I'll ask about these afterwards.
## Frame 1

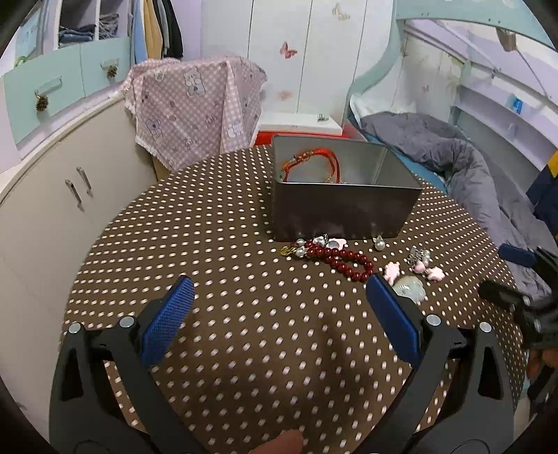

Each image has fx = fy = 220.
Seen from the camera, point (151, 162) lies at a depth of 0.958 m.
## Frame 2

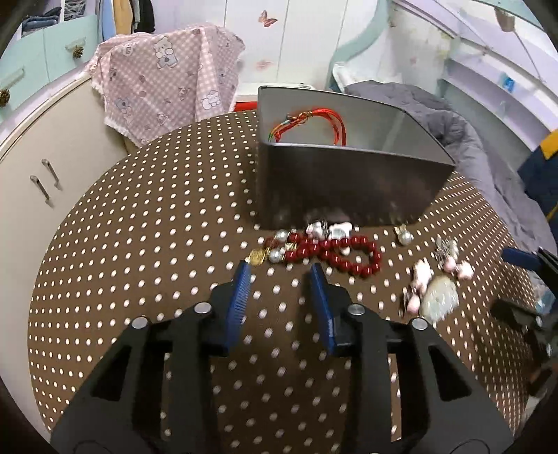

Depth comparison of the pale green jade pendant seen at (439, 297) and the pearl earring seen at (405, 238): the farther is the pearl earring.
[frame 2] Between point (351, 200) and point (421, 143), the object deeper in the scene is point (421, 143).
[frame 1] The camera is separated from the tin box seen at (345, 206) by 0.185 m.
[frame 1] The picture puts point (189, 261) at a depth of 0.180 m.
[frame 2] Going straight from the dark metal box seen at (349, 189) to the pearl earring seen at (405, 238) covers 0.068 m.
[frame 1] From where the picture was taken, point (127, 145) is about 0.715 m away.
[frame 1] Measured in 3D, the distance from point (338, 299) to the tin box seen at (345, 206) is 0.081 m.
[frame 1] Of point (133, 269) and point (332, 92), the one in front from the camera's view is point (133, 269).
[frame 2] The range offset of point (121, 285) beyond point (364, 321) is 0.039 m.
